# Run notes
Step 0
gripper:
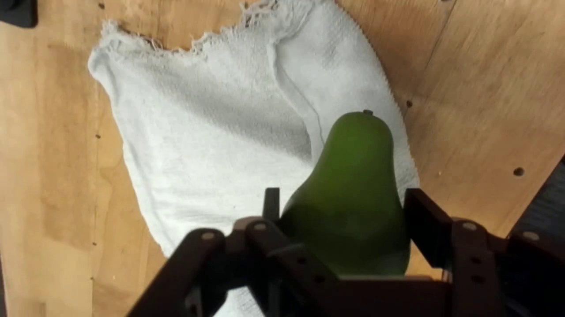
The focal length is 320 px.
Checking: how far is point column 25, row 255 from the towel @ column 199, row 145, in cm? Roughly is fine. 33
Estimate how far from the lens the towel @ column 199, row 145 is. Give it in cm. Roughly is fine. 34
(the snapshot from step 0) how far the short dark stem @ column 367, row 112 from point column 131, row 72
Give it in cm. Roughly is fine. 24
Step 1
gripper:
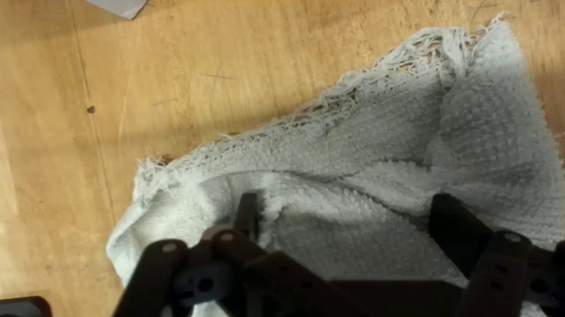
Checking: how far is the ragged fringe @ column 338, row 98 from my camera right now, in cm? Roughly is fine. 17
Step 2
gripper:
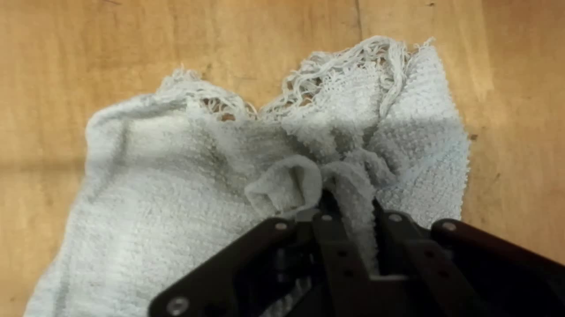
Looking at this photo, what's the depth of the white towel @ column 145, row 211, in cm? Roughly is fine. 16
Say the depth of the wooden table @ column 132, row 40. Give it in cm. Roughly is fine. 17
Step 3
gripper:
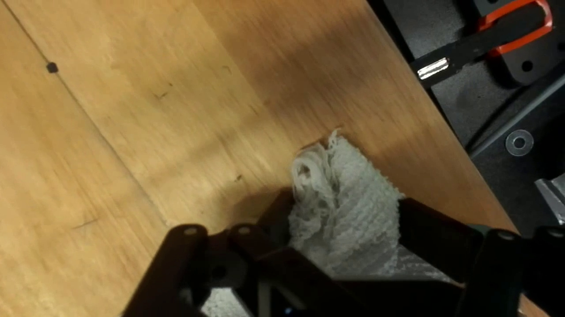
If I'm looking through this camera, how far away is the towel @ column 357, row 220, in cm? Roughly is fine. 14
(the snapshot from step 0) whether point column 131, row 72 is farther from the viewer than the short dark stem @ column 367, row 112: yes
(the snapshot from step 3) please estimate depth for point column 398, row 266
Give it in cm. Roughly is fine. 14
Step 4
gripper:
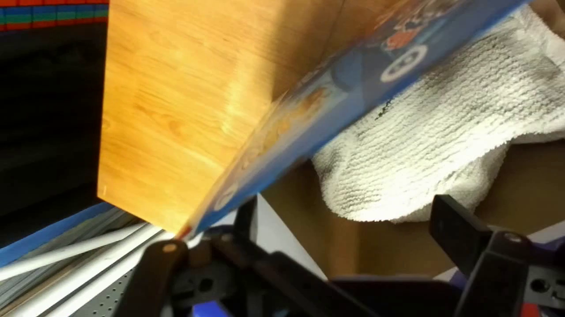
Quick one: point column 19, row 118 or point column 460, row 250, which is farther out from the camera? point column 19, row 118
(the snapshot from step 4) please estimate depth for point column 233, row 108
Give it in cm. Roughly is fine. 35
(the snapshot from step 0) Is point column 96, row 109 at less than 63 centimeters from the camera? yes
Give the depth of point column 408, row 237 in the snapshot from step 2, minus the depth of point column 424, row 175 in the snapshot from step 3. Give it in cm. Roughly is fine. -4
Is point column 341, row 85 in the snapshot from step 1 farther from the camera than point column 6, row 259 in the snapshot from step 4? no
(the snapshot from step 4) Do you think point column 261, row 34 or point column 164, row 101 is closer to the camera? point column 261, row 34
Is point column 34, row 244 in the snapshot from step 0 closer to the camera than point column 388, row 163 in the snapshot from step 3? no
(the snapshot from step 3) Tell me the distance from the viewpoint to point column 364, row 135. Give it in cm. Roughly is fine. 15
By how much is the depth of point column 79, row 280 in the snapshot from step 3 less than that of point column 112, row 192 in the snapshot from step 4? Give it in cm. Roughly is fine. 31
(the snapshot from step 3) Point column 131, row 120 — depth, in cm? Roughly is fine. 16
